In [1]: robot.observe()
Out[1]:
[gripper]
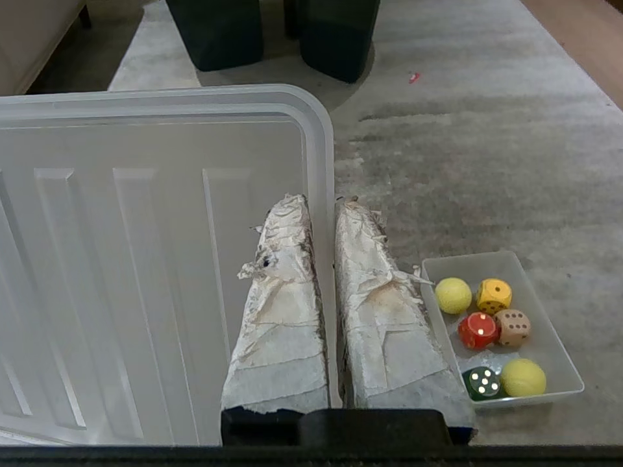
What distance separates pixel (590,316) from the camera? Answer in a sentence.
Seen from the camera, pixel (590,316) lies at a depth of 32.3 in.

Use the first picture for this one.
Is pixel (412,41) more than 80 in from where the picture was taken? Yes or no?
No.

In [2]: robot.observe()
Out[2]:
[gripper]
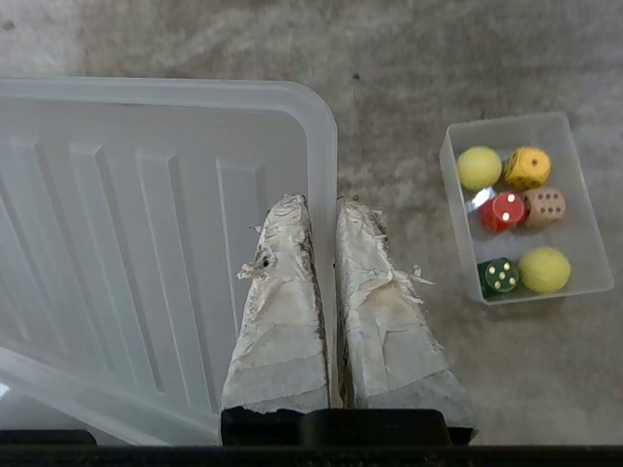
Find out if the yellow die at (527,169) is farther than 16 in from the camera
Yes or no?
Yes.

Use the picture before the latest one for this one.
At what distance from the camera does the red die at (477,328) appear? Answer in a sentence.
The distance from the camera to the red die at (477,328) comes out to 29.2 in.

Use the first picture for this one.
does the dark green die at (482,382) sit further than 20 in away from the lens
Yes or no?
Yes.

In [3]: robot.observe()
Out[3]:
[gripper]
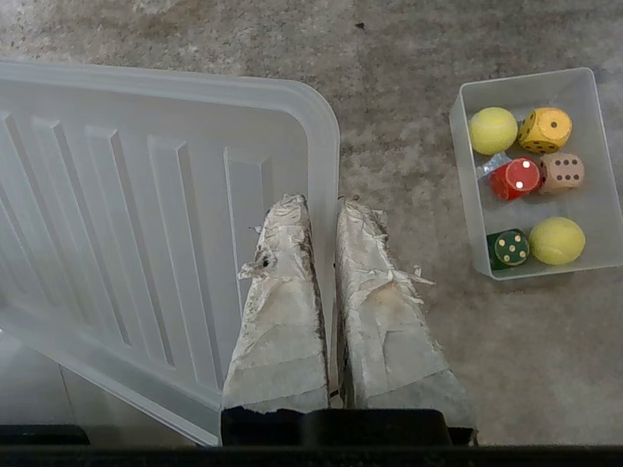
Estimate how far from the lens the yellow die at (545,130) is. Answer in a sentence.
In camera coordinates, the yellow die at (545,130) has a depth of 23.5 in.

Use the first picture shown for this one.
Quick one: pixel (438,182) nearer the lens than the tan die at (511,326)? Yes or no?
No.

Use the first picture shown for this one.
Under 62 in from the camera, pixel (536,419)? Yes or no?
Yes.

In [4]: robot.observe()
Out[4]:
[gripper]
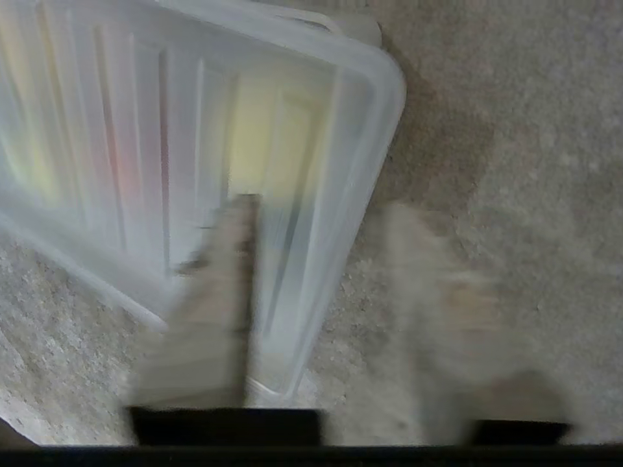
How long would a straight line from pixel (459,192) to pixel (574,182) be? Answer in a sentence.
The real-world distance between pixel (459,192) and pixel (574,182) is approximately 2.1 in.

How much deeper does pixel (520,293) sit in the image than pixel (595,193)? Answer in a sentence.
Compared with pixel (595,193), pixel (520,293) is farther from the lens by 1.5 in.

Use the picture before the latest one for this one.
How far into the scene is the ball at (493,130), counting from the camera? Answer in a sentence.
In camera coordinates, the ball at (493,130) has a depth of 23.3 in.

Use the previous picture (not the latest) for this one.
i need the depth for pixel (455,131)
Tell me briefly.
The camera depth at pixel (455,131) is 24.8 in.

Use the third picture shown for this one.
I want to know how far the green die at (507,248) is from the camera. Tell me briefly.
The depth of the green die at (507,248) is 23.0 in.

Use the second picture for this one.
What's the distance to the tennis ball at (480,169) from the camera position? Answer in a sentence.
Looking through the camera, the tennis ball at (480,169) is about 25.3 in away.

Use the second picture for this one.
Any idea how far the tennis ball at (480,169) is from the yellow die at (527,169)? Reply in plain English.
Straight-line distance, the tennis ball at (480,169) to the yellow die at (527,169): 2.8 in.

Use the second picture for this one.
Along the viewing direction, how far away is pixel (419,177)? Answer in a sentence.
The distance from the camera to pixel (419,177) comes out to 27.8 in.

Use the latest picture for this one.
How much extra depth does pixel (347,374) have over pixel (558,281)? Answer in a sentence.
The additional distance from the camera to pixel (347,374), beyond pixel (558,281), is 4.0 in.

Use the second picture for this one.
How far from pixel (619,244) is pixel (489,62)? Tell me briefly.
The distance of pixel (489,62) from pixel (619,244) is about 14.4 in.

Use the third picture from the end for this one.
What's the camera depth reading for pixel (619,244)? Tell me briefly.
In camera coordinates, pixel (619,244) has a depth of 26.9 in.

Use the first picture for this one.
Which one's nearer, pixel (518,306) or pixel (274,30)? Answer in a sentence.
The nearer to the camera, of pixel (518,306) and pixel (274,30), is pixel (518,306).

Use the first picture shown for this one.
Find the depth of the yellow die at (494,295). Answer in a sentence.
Along the camera's viewing axis, the yellow die at (494,295) is 30.8 in out.

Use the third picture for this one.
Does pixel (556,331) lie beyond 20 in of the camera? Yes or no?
Yes.

